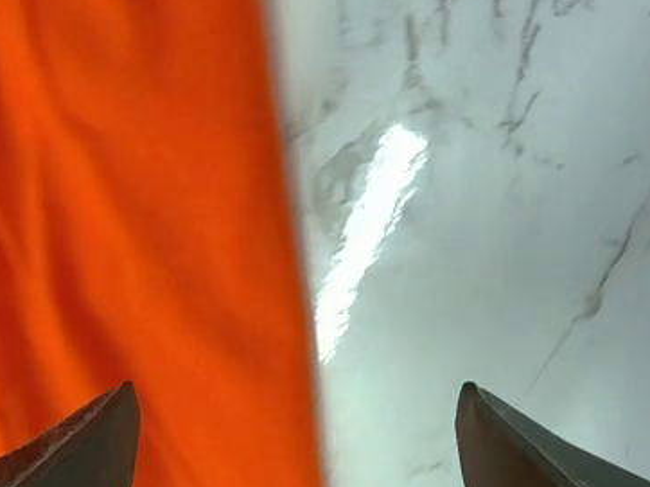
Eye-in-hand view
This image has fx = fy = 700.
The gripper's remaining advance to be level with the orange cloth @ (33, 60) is 12.0 cm.
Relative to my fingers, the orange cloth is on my left.
